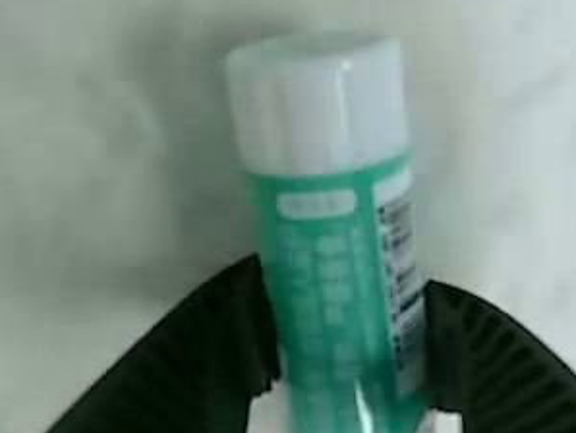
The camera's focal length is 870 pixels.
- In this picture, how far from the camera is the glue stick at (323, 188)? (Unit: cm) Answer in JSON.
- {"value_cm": 11.9}
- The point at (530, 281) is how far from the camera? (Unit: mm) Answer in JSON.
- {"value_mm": 147}
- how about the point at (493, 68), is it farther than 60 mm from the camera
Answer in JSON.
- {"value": true}
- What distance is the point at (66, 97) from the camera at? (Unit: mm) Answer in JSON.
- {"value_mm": 141}
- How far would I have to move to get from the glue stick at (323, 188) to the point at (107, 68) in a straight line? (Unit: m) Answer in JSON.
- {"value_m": 0.044}
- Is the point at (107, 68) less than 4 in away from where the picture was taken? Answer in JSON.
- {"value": false}
